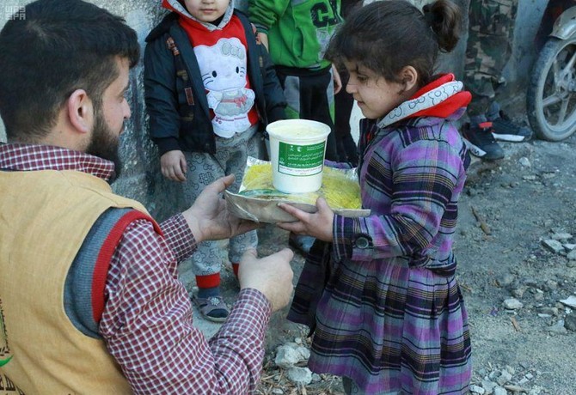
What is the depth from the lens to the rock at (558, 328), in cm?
350.6
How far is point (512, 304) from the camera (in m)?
3.688
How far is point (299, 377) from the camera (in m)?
3.123
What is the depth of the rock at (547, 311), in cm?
362.9
